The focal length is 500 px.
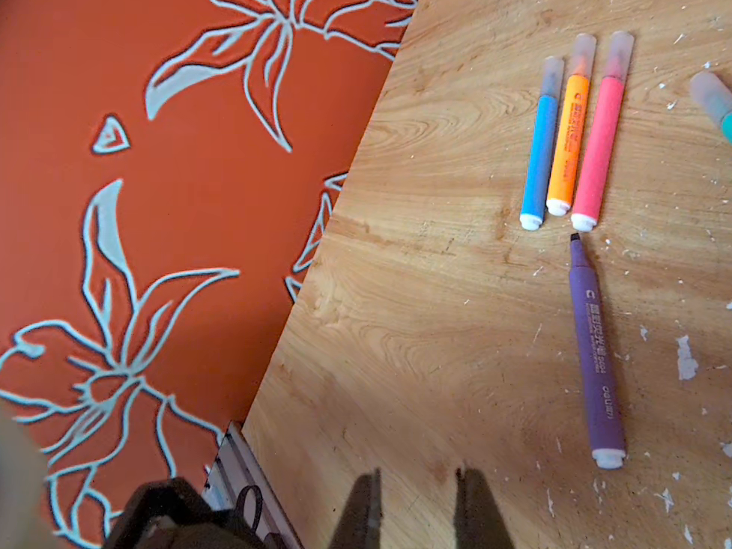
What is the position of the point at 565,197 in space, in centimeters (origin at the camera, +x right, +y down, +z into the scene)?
(13.0, -4.8, 31.2)

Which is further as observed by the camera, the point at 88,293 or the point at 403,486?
the point at 88,293

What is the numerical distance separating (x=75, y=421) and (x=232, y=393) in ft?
0.543

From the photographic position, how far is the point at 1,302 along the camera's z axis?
566 millimetres

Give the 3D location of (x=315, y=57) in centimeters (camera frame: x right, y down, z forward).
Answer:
(-6.7, -27.8, 66.5)

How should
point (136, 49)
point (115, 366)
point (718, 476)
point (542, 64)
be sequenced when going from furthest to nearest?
point (115, 366) > point (136, 49) > point (542, 64) > point (718, 476)

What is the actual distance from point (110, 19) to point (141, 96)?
0.081 m

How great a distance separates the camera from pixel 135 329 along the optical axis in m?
0.625

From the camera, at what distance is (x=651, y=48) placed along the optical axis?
29.8 cm

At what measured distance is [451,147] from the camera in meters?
0.466

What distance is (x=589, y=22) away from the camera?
357mm

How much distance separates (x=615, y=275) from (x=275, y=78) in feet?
1.684

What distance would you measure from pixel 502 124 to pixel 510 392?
0.211 m

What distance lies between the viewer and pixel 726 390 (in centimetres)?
21.1

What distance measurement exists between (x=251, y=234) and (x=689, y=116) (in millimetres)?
522

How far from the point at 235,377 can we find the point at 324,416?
0.228m

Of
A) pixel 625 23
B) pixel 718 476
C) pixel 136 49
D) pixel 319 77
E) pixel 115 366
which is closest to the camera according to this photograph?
pixel 718 476

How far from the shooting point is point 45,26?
53.8 cm

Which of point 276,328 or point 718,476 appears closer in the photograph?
point 718,476

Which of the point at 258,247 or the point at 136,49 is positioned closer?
the point at 136,49

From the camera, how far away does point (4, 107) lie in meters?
0.537

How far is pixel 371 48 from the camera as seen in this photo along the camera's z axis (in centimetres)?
69.8

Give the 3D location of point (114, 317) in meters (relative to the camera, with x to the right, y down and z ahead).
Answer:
(-0.279, 0.040, 0.613)
